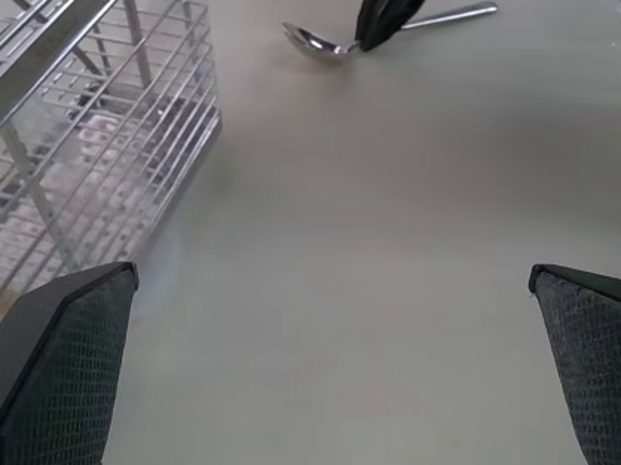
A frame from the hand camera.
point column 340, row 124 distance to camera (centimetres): 34.3
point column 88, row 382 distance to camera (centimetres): 7.6
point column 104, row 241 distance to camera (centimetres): 23.8
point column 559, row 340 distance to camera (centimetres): 9.7
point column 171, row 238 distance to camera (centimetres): 28.7
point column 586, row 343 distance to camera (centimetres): 8.8
